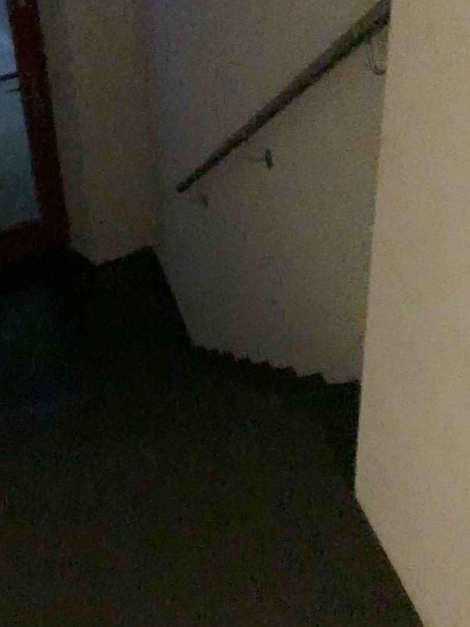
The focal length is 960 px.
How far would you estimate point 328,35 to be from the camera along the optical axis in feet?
7.57

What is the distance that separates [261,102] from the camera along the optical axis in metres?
2.94

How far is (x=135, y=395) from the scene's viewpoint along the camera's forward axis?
123 inches

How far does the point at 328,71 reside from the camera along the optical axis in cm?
235

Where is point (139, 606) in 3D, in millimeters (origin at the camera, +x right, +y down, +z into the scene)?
(-169, 520, 1680)

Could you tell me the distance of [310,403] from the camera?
2492mm

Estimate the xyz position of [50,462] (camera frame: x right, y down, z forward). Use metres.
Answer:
(-0.40, 0.32, 2.03)

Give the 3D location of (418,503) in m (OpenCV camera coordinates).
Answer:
(0.30, 0.31, 1.57)

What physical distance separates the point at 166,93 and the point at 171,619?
9.85ft

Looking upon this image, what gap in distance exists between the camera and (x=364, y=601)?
168 centimetres

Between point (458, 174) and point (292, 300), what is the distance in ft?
5.79

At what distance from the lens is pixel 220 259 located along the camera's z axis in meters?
3.78

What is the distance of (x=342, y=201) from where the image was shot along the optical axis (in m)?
2.42

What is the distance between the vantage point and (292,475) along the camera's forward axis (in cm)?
197
